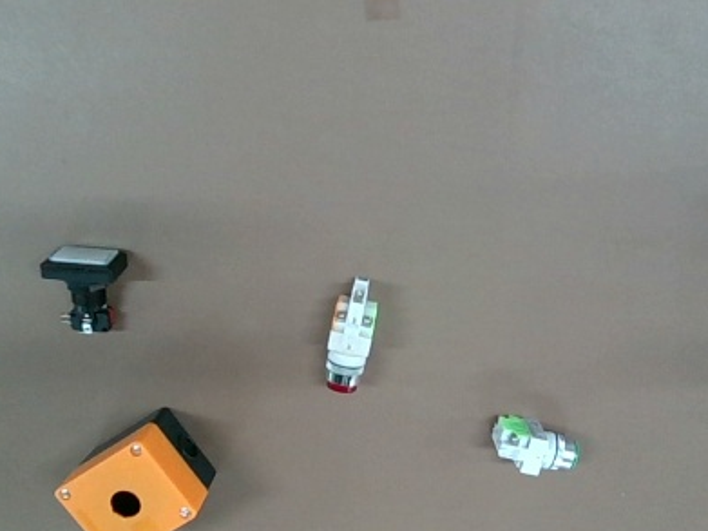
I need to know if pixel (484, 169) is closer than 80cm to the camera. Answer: yes
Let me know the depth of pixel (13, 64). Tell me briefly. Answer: It's 51.0cm away.
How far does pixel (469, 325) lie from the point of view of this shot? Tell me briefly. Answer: Roughly 53.3cm from the viewpoint.
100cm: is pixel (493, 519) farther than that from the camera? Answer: no
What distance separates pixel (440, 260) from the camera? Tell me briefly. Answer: Close to 52.4cm.
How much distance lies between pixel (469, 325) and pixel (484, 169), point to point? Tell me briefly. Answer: Just about 11.8cm.
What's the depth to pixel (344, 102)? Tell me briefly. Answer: Maybe 50.3cm.
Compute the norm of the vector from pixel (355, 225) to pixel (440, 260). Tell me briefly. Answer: Approximately 6.8cm.
